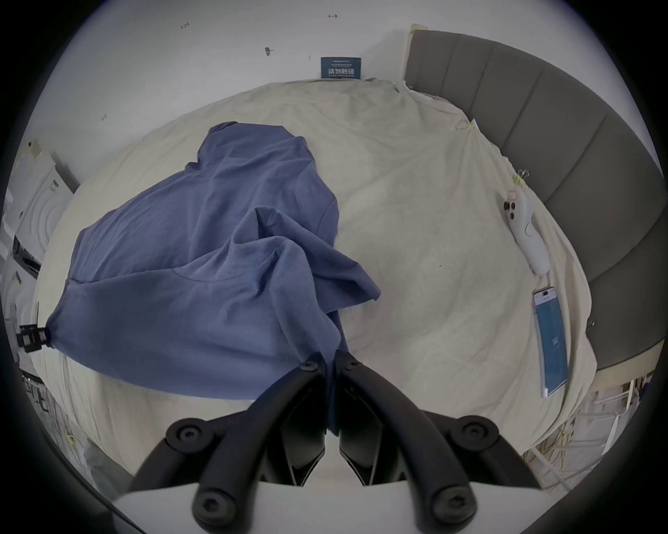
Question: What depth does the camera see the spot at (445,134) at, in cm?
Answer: 30.4 cm.

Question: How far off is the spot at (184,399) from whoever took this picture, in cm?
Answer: 13.4 cm.

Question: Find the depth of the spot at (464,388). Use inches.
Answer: 5.5 in.

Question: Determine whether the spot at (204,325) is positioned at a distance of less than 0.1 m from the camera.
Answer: Nope.

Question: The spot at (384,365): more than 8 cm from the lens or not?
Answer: Yep.

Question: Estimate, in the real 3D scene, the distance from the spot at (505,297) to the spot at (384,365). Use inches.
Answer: 6.6 in.

